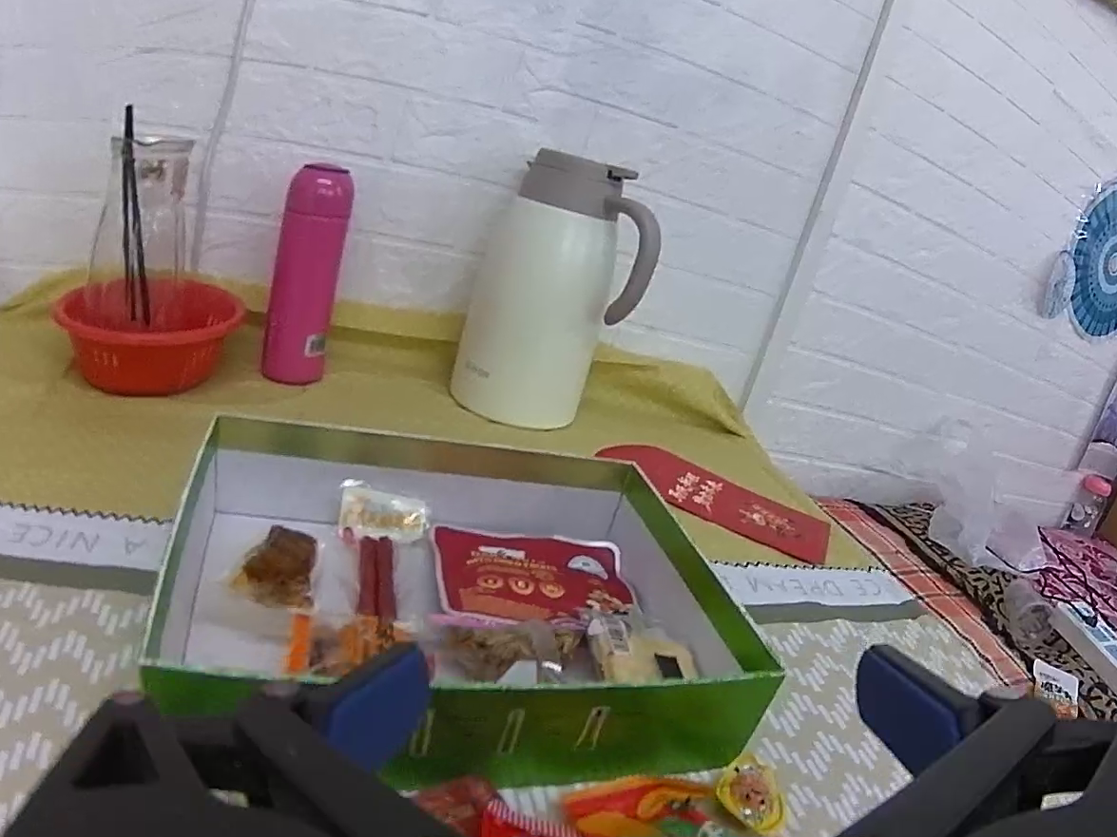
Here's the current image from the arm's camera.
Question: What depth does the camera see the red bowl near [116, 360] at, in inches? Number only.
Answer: 16.9

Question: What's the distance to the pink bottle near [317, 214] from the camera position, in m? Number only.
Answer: 0.524

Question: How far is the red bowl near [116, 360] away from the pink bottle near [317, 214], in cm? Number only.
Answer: 21.0

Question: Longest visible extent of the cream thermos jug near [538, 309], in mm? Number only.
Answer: 256

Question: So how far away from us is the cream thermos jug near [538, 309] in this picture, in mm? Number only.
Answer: 617

